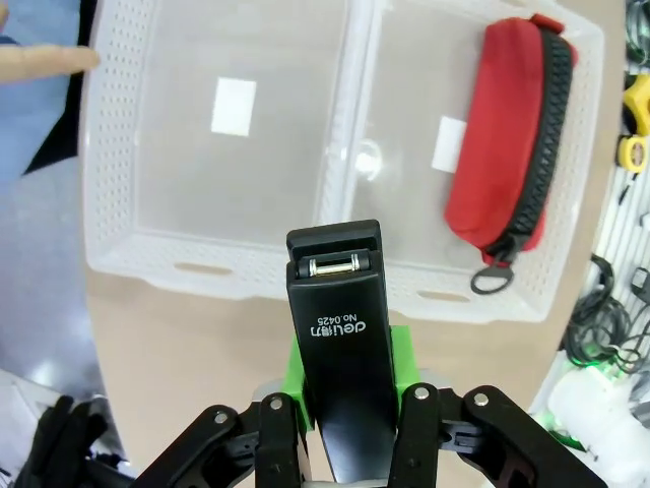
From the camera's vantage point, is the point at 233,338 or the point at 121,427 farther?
the point at 121,427

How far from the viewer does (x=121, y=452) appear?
5.592 ft

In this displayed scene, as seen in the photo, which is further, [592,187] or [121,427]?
[121,427]

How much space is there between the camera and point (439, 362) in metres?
0.41

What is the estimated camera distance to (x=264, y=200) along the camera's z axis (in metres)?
0.34

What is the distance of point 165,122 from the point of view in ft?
1.02

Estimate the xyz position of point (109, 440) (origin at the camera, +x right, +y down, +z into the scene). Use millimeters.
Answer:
(-1251, 1095, 1670)

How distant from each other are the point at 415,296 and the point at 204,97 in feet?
0.86

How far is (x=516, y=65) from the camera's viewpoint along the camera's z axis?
24.2cm

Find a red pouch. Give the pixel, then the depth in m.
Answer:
(506, 132), 0.263 m

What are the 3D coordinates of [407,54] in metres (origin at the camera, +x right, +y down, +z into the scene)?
(0.075, -0.180, 0.300)

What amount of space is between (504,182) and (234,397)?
1.240 ft

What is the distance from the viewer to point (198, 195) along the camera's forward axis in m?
0.34

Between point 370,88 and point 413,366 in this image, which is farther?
point 370,88

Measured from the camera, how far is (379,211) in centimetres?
35.0

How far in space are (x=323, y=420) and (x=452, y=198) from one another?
0.852 ft

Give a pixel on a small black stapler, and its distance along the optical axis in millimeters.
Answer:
[338, 336], 110 millimeters

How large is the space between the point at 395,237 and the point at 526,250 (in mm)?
128

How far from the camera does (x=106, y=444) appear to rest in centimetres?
168.3
